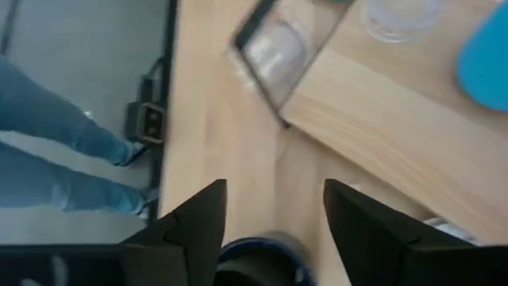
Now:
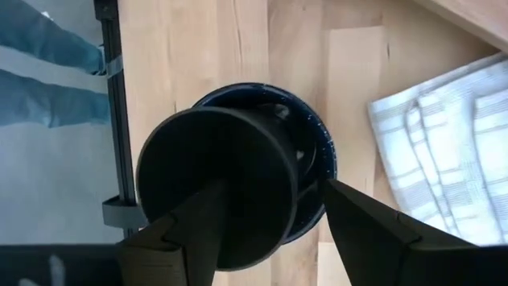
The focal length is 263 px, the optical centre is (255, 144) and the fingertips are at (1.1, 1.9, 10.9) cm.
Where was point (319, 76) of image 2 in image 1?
[312, 218]
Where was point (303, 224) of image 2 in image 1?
out of view
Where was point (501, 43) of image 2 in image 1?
[435, 214]
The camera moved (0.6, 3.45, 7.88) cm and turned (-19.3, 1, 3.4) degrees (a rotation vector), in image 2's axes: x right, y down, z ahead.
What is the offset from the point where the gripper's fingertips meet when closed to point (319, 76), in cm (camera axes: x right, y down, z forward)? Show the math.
Match in image 1: (312, 218)
Lens distortion: small
With the camera's turn undone = (312, 218) rotated by (19.3, -1, -3.4) degrees = (307, 124)
Shift in y = 124 - 76 = 48 px
Pixels from centre = 124 - 144 = -20 px
Depth = (focal length * move down - pixels from centre * move ahead) / shift = (263 * 3.45 - (-20) * 7.88) / 48 = (907.35 - (-157.6)) / 48 = 1064.95 / 48 = 22.2 cm
Right of the camera = (x - centre x) * depth / focal length = (319 - 255) * 22.2 / 263 = 5.4 cm
Down from the camera = (y - centre y) * depth / focal length = (76 - 144) * 22.2 / 263 = -5.7 cm
Offset = (right, down, depth) - fingertips = (5.4, -5.7, 22.2) - (1.1, 1.9, 10.9) = (4.3, -7.6, 11.3) cm
Is that point where the fingertips would close? no
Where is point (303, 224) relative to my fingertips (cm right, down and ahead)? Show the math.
Match in image 1: out of view, so can't triangulate
Estimated depth ≈ 14.8 cm
Right of the camera = (x - centre x) * depth / focal length = (303 - 255) * 14.8 / 263 = 2.7 cm
Down from the camera = (y - centre y) * depth / focal length = (224 - 144) * 14.8 / 263 = 4.5 cm
Offset = (right, down, depth) - fingertips = (2.7, 4.5, 14.8) - (1.1, 1.9, 10.9) = (1.6, 2.6, 3.9) cm
Is that point where the fingertips would close? no
